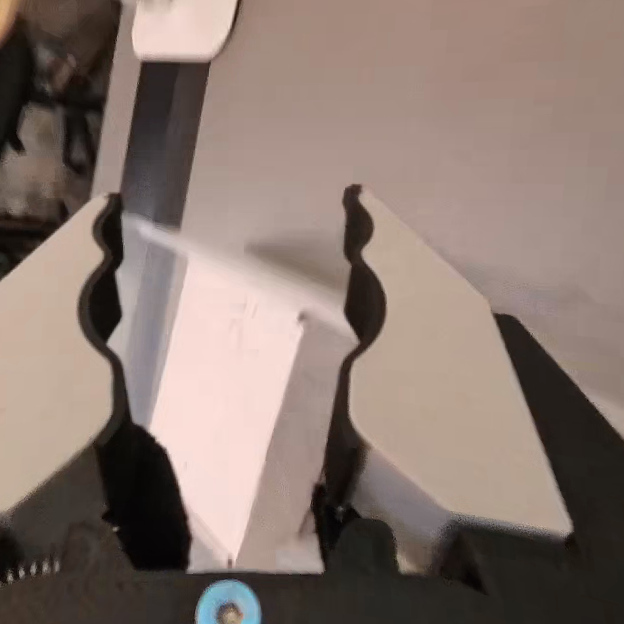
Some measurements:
the surface at (358, 522)–the surface at (166, 413) distance (inches) = 12.1
the white mailer box @ (230, 383) z distance from camera (inches) = 12.2
the surface at (395, 487) depth (inches) = 2.8
the surface at (442, 485) range from camera (inches) = 2.8
depth at the surface at (353, 69) (inches) = 12.4
